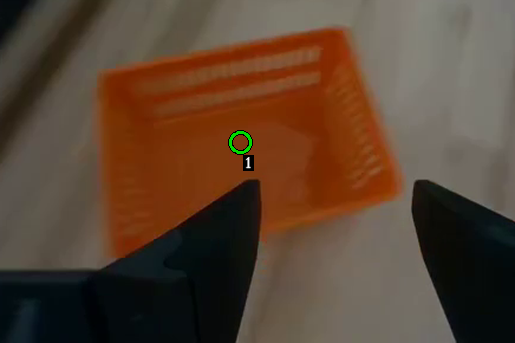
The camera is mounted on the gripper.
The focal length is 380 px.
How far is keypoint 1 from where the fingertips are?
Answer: about 6.6 in
